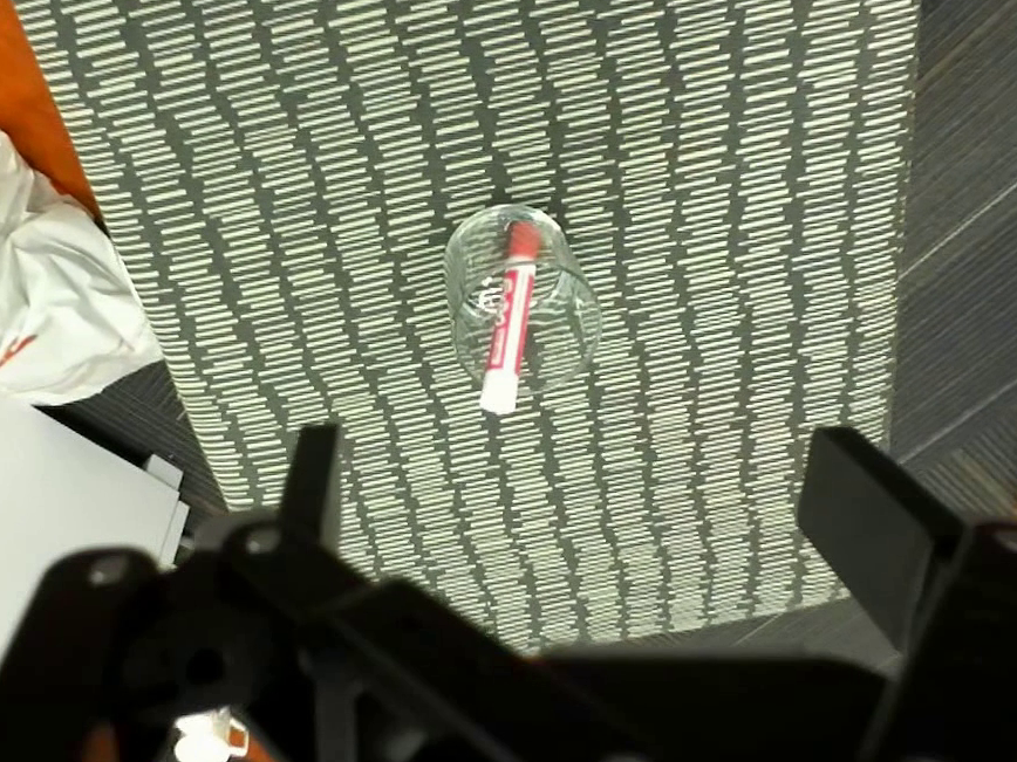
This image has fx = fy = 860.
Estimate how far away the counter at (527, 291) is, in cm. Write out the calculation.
True size: about 48.0 cm
Edge pixels: (141, 291), (894, 291)
Size in the image = 894 - 141 = 753 px
Distance = focal length * true size / size in the image = 860 * 48.0 / 753 = 54.8 cm
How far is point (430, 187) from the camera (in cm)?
50.5
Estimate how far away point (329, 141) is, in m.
0.486
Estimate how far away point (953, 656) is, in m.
0.086
